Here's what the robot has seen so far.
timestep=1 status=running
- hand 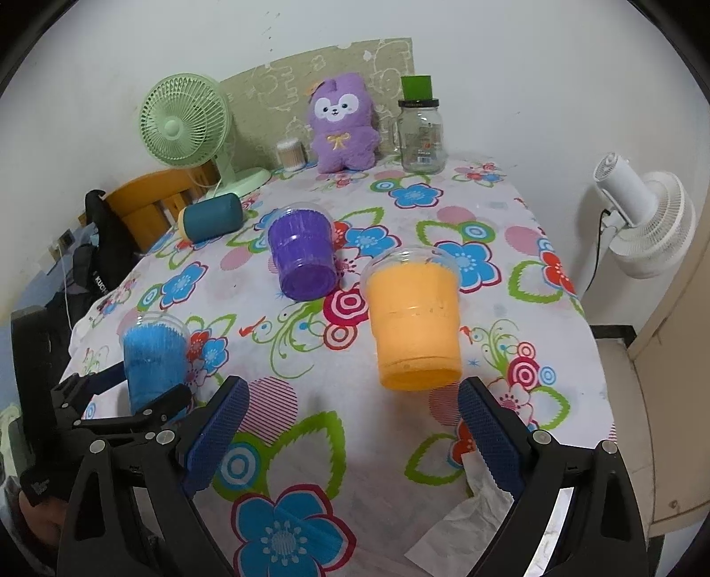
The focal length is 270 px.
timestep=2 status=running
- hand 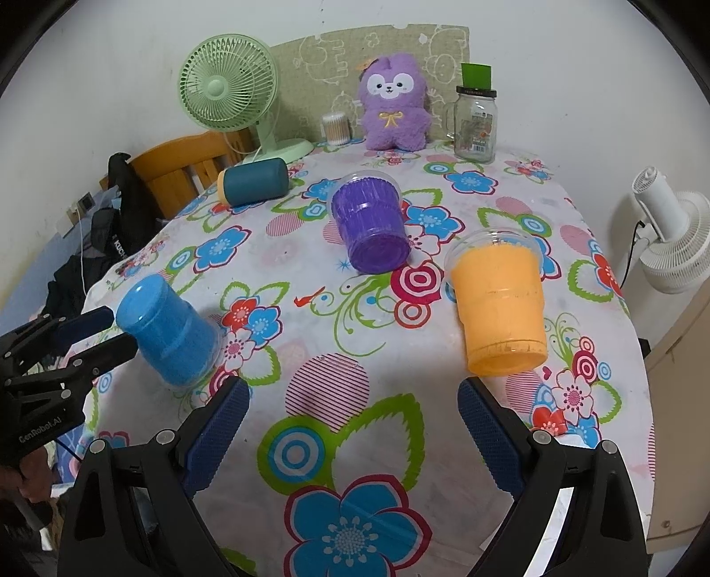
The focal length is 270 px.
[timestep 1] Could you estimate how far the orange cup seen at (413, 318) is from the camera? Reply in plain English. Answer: I'd estimate 16.0 cm.
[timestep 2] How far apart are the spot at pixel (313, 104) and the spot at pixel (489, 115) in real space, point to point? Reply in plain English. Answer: Roughly 40.5 cm in a straight line.
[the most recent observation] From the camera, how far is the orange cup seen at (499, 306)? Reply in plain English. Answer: It's 14.2 cm away.
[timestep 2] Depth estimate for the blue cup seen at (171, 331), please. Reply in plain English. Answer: Somewhere near 16.6 cm.
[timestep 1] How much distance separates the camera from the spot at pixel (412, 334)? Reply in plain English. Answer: I'd estimate 15.6 cm.
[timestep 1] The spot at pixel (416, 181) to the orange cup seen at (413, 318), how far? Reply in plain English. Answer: approx 35.5 cm
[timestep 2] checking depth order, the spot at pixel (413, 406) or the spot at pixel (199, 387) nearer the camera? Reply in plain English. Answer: The spot at pixel (413, 406) sits closer.
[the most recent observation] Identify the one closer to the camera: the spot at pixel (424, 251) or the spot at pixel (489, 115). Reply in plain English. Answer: The spot at pixel (424, 251) is closer to the camera.
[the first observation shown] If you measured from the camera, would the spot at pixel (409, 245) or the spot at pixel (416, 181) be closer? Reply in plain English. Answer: Should be the spot at pixel (409, 245).
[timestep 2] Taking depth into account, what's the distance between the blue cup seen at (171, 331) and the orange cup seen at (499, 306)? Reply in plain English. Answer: Approximately 21.8 cm.
